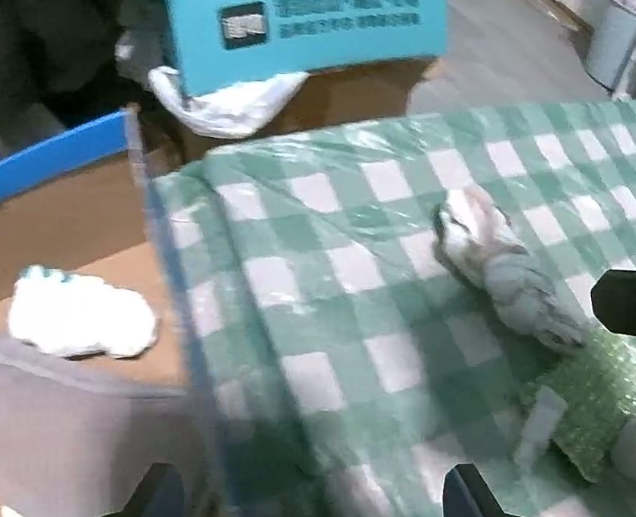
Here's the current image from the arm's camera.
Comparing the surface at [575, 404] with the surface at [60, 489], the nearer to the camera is the surface at [60, 489].
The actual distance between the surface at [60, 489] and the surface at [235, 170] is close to 10 inches.
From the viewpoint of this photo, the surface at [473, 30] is 51 inches away.
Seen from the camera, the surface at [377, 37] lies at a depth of 21 inches.
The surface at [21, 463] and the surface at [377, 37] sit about 22 inches from each other.
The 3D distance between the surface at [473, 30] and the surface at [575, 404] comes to 54 inches.
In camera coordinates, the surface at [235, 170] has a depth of 13 inches.
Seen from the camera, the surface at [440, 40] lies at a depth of 23 inches.
